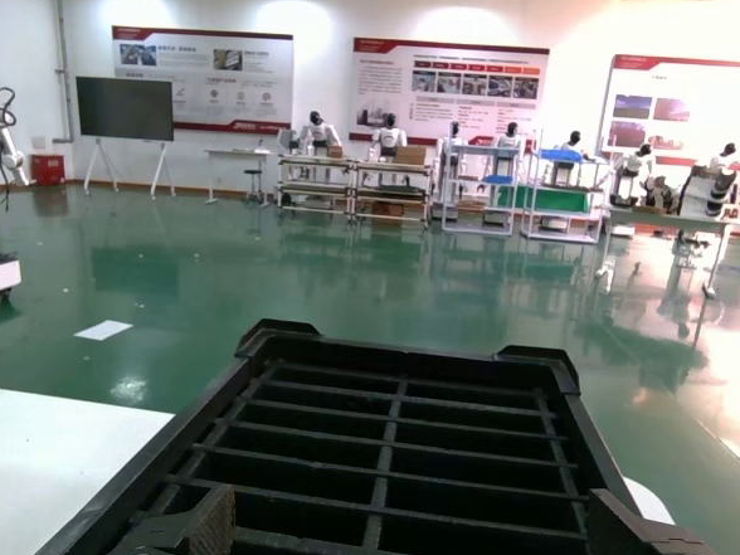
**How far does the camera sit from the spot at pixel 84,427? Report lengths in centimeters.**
The camera sees the spot at pixel 84,427 at a depth of 62.4cm.

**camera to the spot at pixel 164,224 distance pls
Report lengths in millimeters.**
In camera coordinates, the spot at pixel 164,224 has a depth of 5368mm.

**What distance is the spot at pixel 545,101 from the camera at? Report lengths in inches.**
The z-distance from the camera to the spot at pixel 545,101 is 240.0in.

